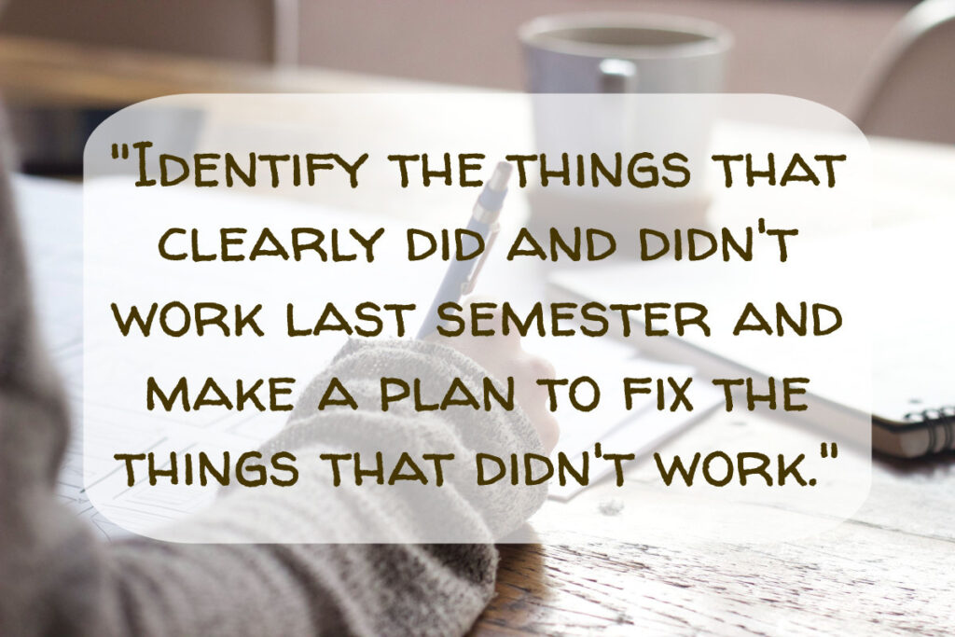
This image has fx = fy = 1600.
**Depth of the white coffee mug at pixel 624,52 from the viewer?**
26.8 in

